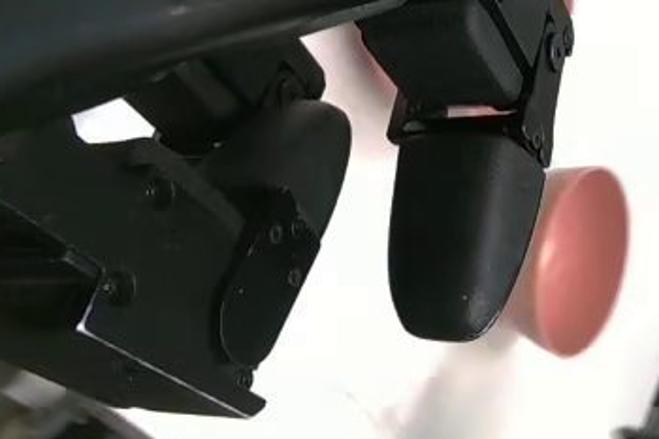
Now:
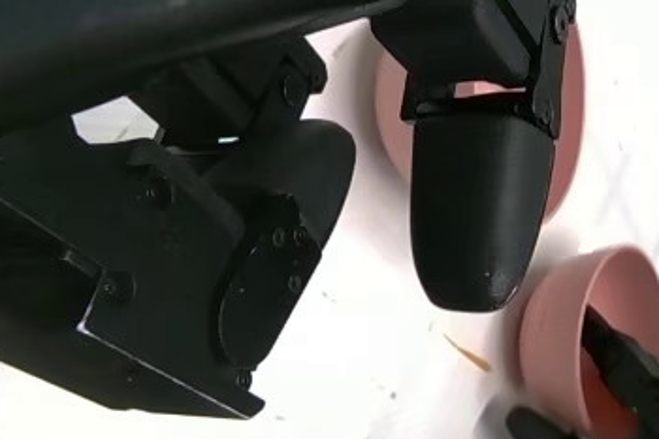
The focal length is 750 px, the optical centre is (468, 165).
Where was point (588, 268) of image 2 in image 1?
[558, 189]
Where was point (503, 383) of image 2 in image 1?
hidden
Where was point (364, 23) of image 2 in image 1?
out of view
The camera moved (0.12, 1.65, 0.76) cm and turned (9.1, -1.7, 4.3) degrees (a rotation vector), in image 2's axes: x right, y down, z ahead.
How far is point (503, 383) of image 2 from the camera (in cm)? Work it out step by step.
Match in image 1: hidden, so can't triangulate
Depth by eye ≈ 42.8 cm
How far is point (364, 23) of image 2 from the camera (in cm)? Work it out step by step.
Match in image 1: out of view, so can't triangulate
Depth by eye ≈ 34.7 cm
